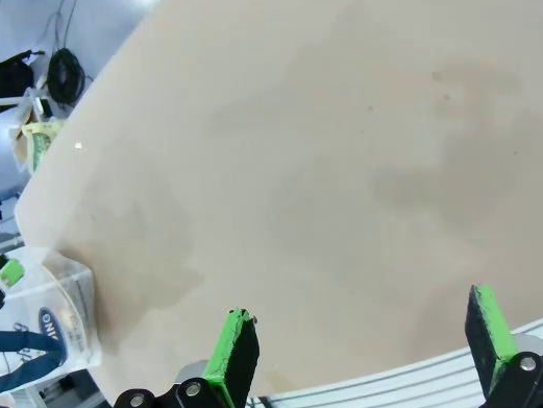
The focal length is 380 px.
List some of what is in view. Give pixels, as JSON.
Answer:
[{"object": "bag", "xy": [60, 316]}]

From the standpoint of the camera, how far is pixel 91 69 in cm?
155.9

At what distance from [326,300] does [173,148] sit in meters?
0.276

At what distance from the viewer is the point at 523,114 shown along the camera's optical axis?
0.349 meters

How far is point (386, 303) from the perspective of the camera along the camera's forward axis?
0.426 metres

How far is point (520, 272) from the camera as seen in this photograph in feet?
1.221

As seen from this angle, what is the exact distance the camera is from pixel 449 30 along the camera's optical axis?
361 millimetres

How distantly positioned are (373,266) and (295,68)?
24.8 centimetres

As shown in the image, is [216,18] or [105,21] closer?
[216,18]

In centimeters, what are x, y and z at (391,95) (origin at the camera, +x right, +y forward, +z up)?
(13.3, 39.3, 12.1)

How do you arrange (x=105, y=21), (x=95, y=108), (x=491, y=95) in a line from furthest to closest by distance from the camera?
(x=105, y=21) → (x=95, y=108) → (x=491, y=95)

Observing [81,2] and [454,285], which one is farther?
[81,2]

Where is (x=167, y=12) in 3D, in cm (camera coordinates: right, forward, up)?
(-14.2, 45.7, 26.4)

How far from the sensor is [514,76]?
34.6 cm

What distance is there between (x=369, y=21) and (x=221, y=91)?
0.650 ft

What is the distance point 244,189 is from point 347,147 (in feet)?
0.442

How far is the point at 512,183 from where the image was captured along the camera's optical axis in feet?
1.194

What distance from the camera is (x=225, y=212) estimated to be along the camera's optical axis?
1.544 ft
